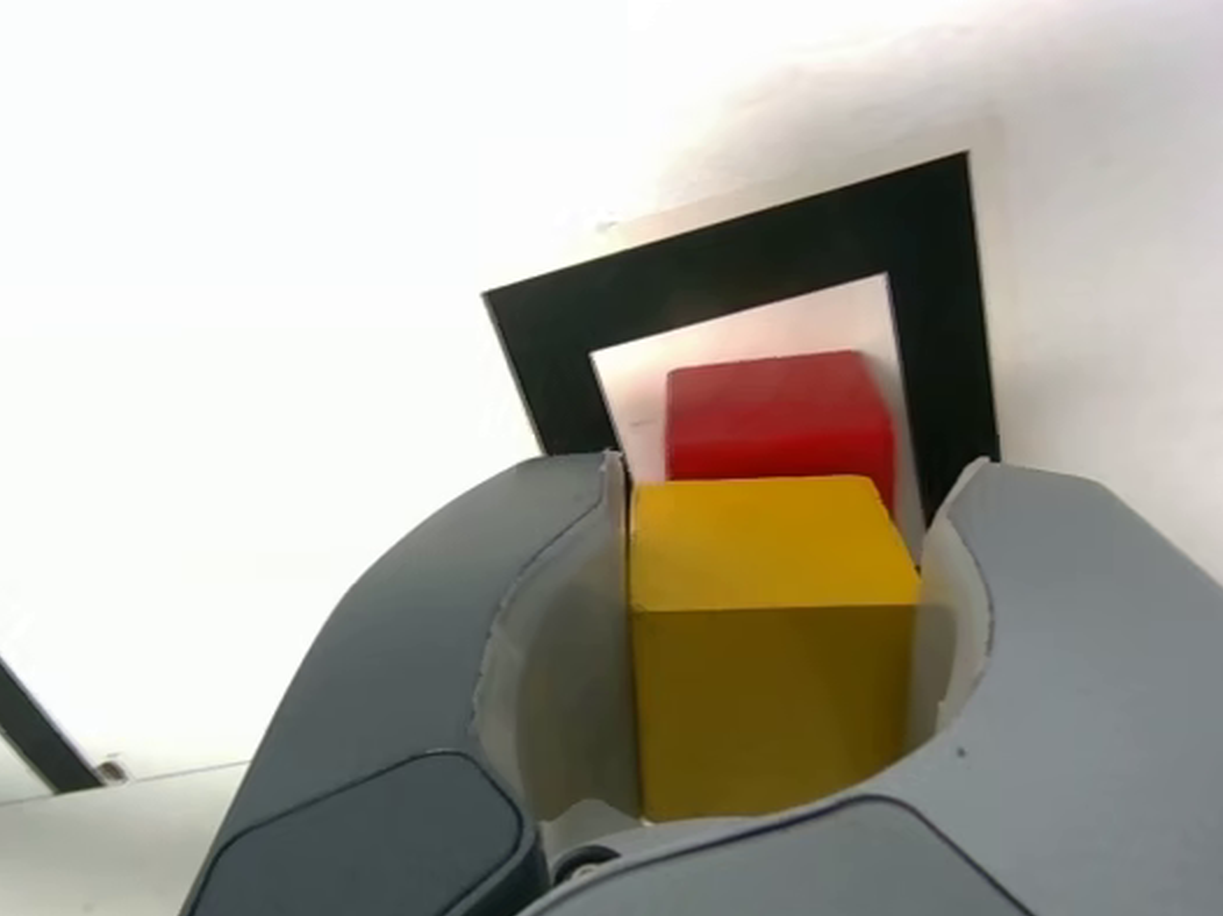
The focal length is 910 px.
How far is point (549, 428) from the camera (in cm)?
20.3
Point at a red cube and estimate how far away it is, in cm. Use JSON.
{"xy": [780, 417], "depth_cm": 16.3}
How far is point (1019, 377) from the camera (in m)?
0.189
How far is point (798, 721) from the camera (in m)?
0.119
